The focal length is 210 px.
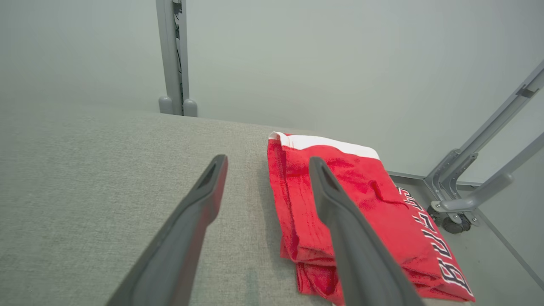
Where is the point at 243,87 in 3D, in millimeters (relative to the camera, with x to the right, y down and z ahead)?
(-79, -184, 607)

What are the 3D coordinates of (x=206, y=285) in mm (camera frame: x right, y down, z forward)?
(-53, 111, 168)

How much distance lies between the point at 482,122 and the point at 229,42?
91.1cm

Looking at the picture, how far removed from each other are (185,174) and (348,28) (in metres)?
0.53

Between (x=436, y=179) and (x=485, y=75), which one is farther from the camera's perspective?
(x=436, y=179)

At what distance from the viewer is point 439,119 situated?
707 mm

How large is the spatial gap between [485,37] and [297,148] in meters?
0.71

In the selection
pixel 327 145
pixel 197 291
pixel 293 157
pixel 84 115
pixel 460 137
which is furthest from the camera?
pixel 460 137

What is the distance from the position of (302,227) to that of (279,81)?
50.9cm

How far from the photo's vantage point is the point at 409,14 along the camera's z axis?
0.50 meters

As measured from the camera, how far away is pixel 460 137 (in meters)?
0.77

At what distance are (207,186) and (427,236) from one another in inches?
10.82

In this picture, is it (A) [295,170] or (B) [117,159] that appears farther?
(B) [117,159]

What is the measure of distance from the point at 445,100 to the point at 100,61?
1022 millimetres

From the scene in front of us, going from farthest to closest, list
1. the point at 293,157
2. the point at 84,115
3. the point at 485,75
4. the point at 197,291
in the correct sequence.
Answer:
the point at 485,75, the point at 84,115, the point at 293,157, the point at 197,291

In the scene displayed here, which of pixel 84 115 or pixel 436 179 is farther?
pixel 436 179

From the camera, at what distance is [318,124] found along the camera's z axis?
702 mm

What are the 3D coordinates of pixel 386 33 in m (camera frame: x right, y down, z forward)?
(0.302, -0.303, 0.530)

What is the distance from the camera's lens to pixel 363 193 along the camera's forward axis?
0.21 m

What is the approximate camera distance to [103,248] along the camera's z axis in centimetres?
16.9

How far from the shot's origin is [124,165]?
23.7 centimetres

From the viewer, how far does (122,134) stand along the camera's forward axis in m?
0.28

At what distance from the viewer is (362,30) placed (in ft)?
1.72
